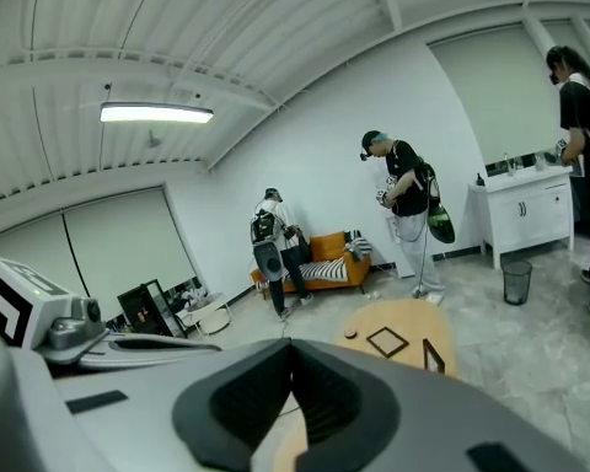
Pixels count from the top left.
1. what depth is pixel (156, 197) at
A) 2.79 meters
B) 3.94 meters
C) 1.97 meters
A
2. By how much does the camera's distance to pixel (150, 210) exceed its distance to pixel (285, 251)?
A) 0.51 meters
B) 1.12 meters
A
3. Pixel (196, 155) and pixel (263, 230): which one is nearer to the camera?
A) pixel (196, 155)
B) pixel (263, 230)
B
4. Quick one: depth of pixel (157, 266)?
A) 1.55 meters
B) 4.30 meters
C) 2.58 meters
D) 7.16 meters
C
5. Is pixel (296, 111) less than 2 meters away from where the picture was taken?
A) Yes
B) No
B
